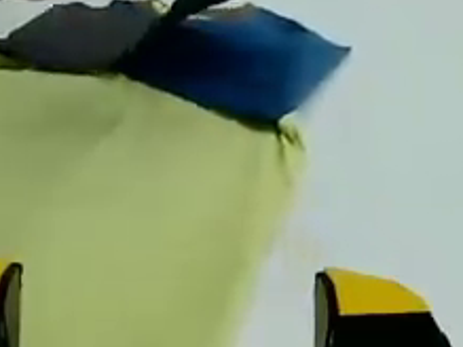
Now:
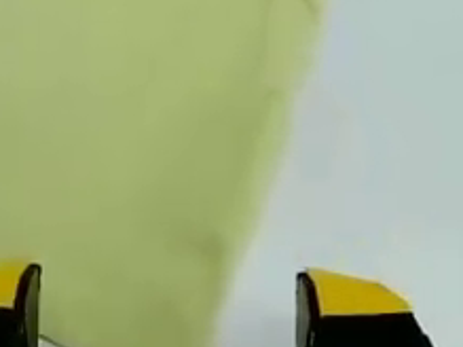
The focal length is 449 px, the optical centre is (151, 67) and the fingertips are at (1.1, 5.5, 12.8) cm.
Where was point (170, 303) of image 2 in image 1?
out of view
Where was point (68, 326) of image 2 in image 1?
out of view
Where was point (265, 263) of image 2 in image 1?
out of view
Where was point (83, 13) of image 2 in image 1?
[88, 172]
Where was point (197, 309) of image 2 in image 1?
out of view
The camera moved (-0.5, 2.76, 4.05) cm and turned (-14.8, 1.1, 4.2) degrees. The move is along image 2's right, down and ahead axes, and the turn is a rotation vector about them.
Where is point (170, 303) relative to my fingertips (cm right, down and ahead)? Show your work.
Same point in image 1: out of view, so can't triangulate
Depth by eye: about 13.8 cm
Right of the camera: about 0.6 cm
Down from the camera: about 8.0 cm
Offset = (right, down, depth) - fingertips = (0.6, 8.0, 13.8) - (1.1, 5.5, 12.8) = (-0.5, 2.5, 1.0) cm
Is that point where the fingertips would close? no
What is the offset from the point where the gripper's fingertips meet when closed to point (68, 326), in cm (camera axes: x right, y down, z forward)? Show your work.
Same point in image 1: out of view, so can't triangulate
Depth by eye: about 13.6 cm
Right of the camera: about -2.9 cm
Down from the camera: about 9.0 cm
Offset = (right, down, depth) - fingertips = (-2.9, 9.0, 13.6) - (1.1, 5.5, 12.8) = (-4.0, 3.5, 0.8) cm
Is that point where the fingertips would close? no
